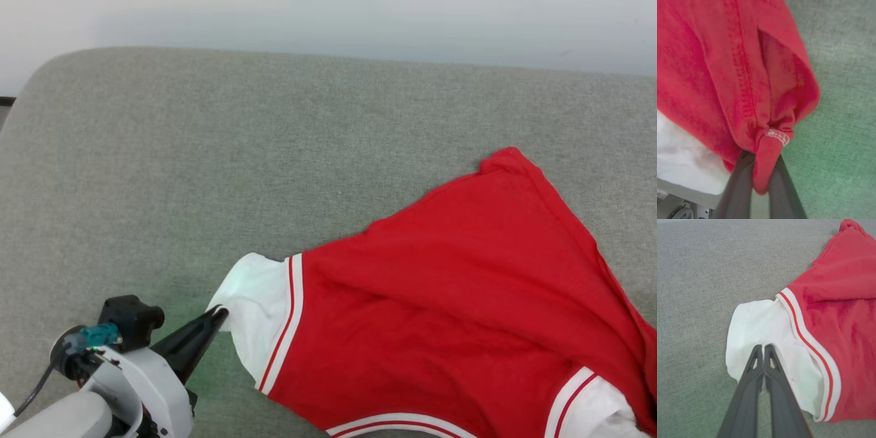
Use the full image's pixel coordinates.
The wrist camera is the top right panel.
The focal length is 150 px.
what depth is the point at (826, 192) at about 10.1 centimeters
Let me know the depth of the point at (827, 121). about 8.7 centimeters
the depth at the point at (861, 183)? about 9.5 centimeters
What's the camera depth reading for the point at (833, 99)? about 8.3 centimeters
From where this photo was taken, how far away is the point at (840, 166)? about 9.4 centimeters
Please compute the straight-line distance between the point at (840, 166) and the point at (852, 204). about 3.1 centimeters
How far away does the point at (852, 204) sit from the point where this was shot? about 10.0 centimeters
